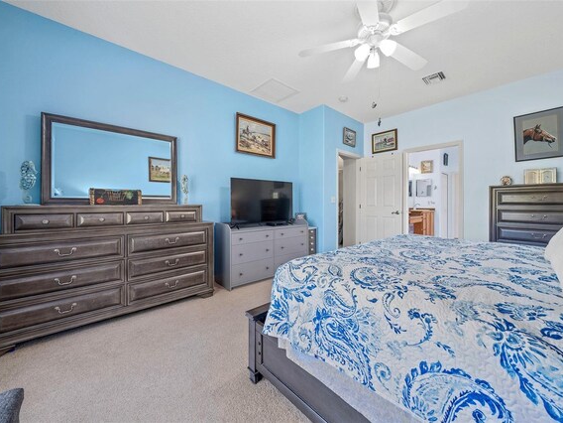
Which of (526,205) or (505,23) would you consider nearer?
(505,23)

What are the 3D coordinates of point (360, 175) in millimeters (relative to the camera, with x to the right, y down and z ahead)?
(1735, -789, 4972)

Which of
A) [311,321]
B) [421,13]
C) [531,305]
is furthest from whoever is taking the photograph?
[421,13]

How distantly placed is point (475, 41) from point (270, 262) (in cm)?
353

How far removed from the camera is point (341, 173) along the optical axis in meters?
6.00

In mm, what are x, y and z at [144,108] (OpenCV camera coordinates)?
(-1613, -1212, 2763)

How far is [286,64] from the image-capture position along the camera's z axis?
113 inches

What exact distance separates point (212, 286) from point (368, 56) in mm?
3013

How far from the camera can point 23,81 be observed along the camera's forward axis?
214 cm

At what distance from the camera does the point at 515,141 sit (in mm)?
3224

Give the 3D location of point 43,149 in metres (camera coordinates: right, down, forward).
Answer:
(-2.19, -0.57, 2.18)

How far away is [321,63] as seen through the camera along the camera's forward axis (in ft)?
9.20

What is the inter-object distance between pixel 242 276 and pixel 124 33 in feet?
9.83

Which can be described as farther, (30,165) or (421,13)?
(30,165)

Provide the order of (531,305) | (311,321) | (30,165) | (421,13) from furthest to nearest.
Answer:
(30,165), (421,13), (311,321), (531,305)

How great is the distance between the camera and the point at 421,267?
1.28 metres

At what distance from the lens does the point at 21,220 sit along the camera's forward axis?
182cm

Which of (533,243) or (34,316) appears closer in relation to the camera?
(34,316)

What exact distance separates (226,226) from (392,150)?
359 cm

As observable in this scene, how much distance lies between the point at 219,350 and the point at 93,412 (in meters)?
0.75

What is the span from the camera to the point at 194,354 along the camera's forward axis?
1.75 metres

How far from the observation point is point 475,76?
10.1 feet

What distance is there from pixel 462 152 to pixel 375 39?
281 cm
